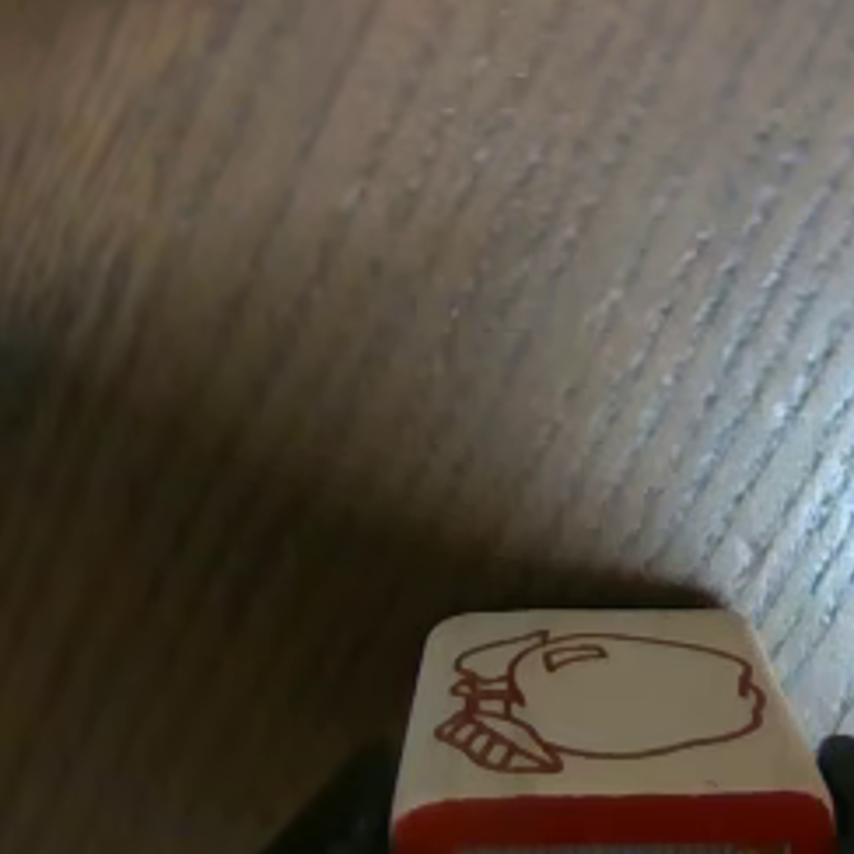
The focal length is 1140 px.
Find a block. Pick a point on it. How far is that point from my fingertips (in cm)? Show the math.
Where the fingertips would meet: at (581, 807), depth: about 9.5 cm
Block: at (610, 810), depth: about 7.3 cm
Ahead = object depth - fingertip depth = 7.3 - 9.5 = -2.2 cm
Right of the fingertips: about 0.2 cm
Down from the fingertips: about -0.8 cm
Straight-line distance = sqrt(ahead^2 + right^2 + down^2) = sqrt((-2.2)^2 + 0.2^2 + (-0.8)^2) = 2.3 cm
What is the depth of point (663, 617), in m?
0.105
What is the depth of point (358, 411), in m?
0.103
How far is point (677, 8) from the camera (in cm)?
9.9
